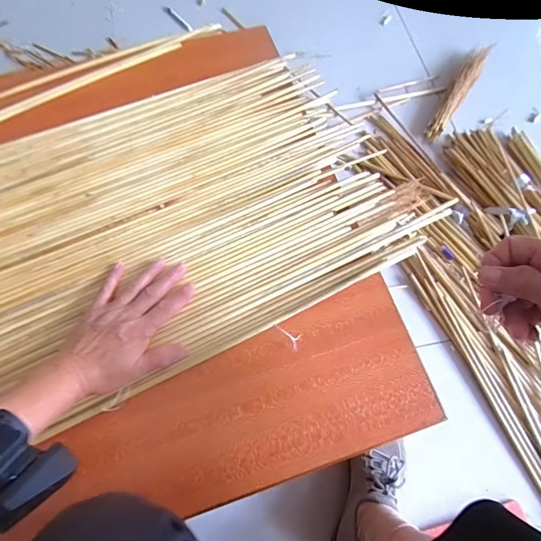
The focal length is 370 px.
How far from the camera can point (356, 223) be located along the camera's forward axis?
513mm

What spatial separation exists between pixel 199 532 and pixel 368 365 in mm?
426

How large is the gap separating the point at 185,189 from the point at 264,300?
0.202 metres

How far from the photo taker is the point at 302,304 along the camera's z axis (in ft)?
1.534

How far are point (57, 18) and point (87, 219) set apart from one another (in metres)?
0.877

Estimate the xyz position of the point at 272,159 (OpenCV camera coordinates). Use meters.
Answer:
(0.003, -0.168, 0.554)

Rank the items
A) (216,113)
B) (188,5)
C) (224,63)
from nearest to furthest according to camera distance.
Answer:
(216,113) < (224,63) < (188,5)

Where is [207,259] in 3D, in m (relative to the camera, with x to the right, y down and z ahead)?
(-0.085, -0.015, 0.499)

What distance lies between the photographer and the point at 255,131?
1.886 feet

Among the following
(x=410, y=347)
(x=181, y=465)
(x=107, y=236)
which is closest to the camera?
(x=181, y=465)

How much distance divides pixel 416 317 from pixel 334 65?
0.686 metres

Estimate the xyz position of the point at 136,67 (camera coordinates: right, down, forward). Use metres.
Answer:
(-0.230, -0.349, 0.633)

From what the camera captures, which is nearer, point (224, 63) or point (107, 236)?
point (107, 236)

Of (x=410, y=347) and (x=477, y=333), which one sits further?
(x=477, y=333)

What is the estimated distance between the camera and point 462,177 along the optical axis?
0.817 meters

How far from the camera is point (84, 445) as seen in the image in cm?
41.4

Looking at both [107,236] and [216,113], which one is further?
[216,113]

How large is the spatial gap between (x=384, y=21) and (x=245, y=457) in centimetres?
113.9

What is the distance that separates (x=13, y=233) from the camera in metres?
0.506

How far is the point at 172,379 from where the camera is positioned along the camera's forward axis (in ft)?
1.430

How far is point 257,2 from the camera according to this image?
1.102m

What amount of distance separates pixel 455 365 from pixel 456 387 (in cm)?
4.3

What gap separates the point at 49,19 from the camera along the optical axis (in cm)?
102.2
